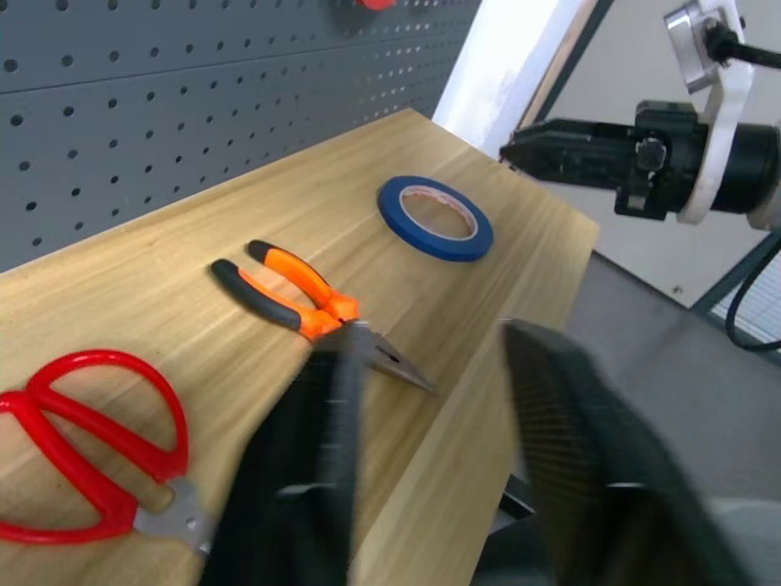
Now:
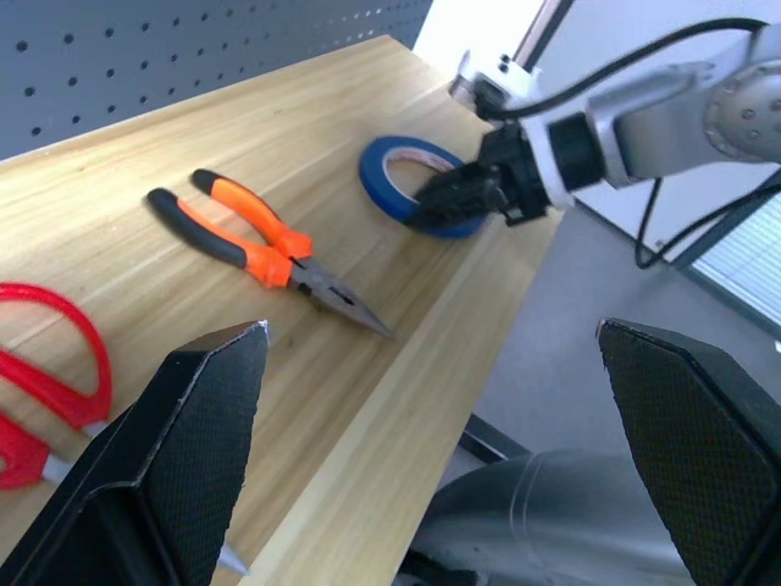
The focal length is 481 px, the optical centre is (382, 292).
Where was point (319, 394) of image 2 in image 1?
[372, 448]
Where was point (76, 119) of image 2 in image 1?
[147, 199]
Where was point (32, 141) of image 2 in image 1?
[111, 220]
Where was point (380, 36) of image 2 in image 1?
[403, 109]
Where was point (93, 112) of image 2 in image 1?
[161, 193]
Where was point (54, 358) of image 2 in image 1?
[137, 417]
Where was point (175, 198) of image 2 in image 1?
[235, 267]
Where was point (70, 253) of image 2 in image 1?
[145, 320]
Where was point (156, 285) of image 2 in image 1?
[221, 347]
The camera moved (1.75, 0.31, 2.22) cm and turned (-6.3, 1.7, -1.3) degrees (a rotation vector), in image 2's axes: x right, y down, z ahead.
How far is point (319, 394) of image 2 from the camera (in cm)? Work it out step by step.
Match in image 1: (372, 448)
Lens distortion: small
With the camera's turn undone = (372, 448) rotated by (6.3, -1.7, 1.3) degrees = (355, 391)
Disparity in x = 355 − 319 = 36 px
Pixels from centre = 355 − 382 = -27 px
Depth = (focal length × move right − pixels from centre × move ahead) / disparity = (481 × 1.75 − (-27) × 2.22) / 36 = (841.75 − (-59.94)) / 36 = 901.69 / 36 = 25.0 cm
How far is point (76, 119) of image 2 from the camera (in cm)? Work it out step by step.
Match in image 1: (147, 199)
Lens distortion: small
With the camera's turn undone = (147, 199) rotated by (6.3, -1.7, 1.3) degrees = (125, 135)
Disparity in x = 125 − 76 = 49 px
Pixels from centre = 125 − 382 = -257 px
Depth = (focal length × move right − pixels from centre × move ahead) / disparity = (481 × 1.75 − (-257) × 2.22) / 49 = (841.75 − (-570.54)) / 49 = 1412.29 / 49 = 28.8 cm
